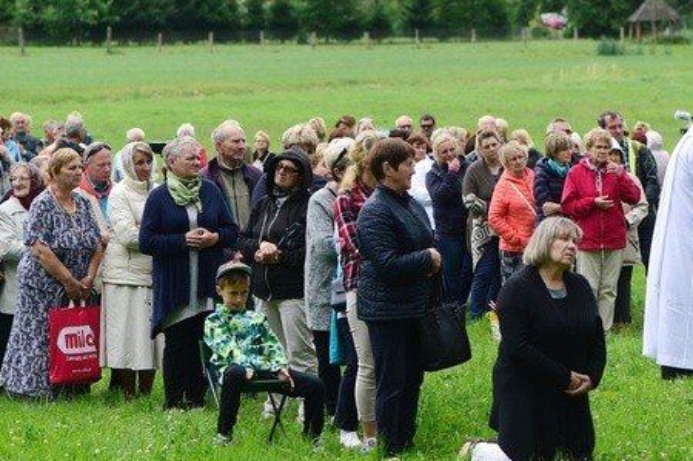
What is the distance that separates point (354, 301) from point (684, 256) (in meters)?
4.13

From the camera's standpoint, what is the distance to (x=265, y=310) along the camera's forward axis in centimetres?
1186

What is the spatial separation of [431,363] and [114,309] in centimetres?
364

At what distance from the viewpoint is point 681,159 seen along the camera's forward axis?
13220 millimetres

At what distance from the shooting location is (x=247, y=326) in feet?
34.4

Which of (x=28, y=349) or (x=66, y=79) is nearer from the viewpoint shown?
(x=28, y=349)

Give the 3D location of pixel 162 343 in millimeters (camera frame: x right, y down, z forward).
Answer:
(-1492, 912, 12754)

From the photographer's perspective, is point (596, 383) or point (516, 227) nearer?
point (596, 383)

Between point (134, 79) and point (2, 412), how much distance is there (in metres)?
49.7

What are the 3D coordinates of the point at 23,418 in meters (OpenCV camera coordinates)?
(-2.38, 1.39, 11.59)

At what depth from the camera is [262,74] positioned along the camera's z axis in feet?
214

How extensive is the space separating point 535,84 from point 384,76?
25.9 ft

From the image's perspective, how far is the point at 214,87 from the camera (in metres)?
57.2

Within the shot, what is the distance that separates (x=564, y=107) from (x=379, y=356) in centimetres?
3768

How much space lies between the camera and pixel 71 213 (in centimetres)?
1256

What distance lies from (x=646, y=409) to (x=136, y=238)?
412 cm

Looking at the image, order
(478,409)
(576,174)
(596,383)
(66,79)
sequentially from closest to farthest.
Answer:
(596,383)
(478,409)
(576,174)
(66,79)

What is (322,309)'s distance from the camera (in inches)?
432

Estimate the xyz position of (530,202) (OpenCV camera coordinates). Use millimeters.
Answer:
(1792, -270, 15401)

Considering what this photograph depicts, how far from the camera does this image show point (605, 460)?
982 cm

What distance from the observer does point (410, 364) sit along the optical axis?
1008cm

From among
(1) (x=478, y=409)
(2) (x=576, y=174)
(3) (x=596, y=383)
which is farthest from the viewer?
(2) (x=576, y=174)

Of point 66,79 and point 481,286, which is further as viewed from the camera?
point 66,79
